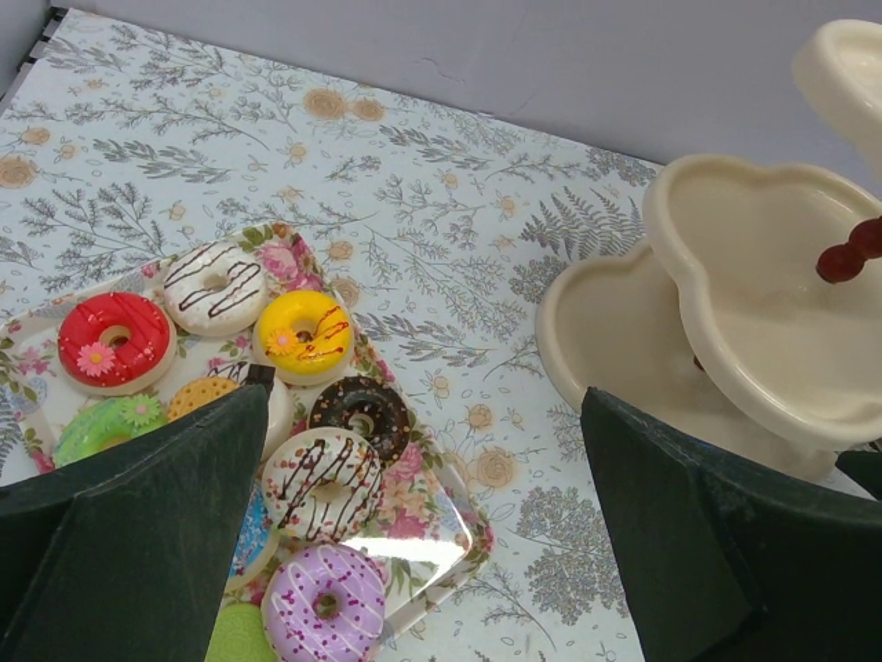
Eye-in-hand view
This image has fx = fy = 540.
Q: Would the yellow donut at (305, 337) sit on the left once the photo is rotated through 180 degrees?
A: No
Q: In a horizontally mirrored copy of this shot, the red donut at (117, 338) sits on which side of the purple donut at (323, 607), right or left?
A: Right
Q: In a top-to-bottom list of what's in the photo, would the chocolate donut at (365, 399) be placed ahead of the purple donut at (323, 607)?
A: Yes
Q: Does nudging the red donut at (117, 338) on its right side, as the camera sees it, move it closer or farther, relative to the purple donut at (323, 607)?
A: Farther
